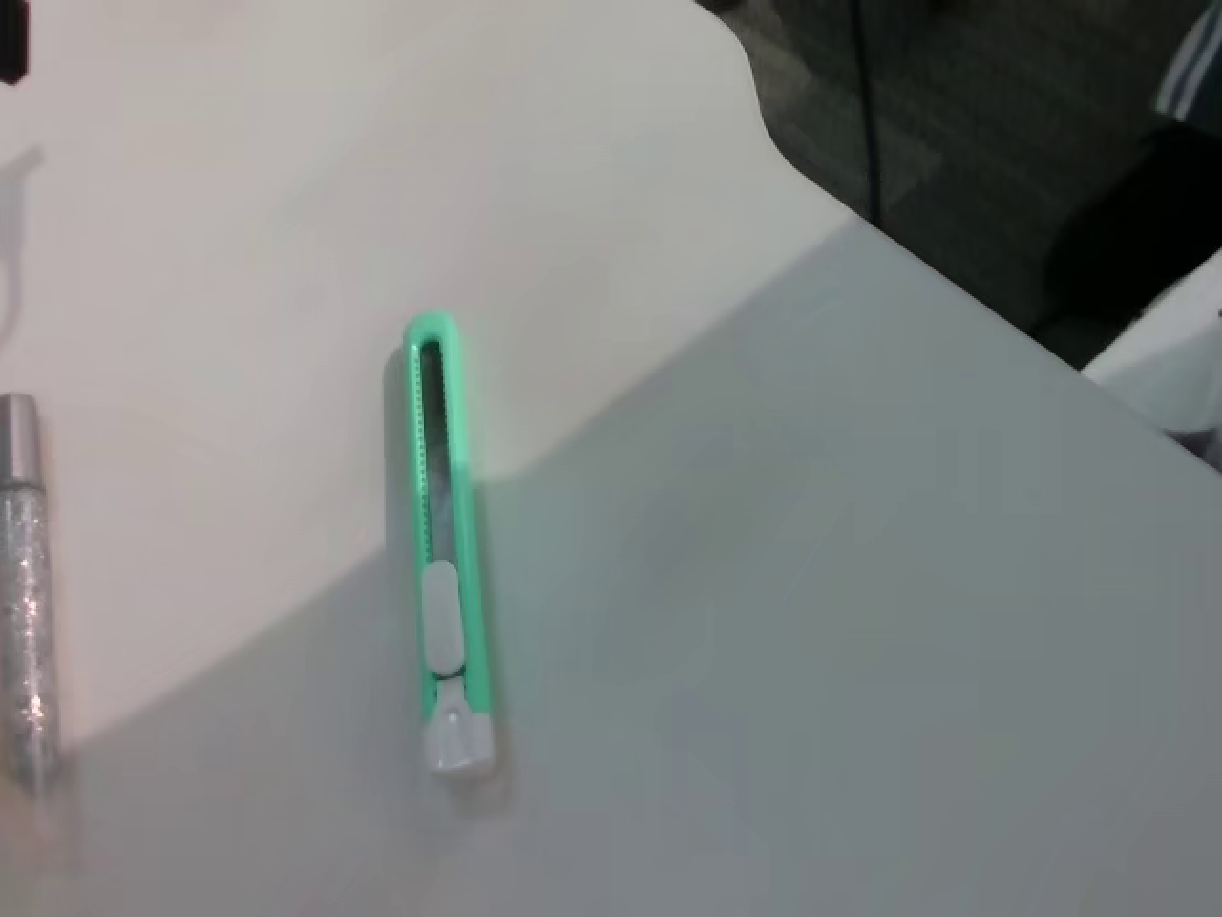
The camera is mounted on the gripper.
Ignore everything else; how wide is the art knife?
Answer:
1.5 cm
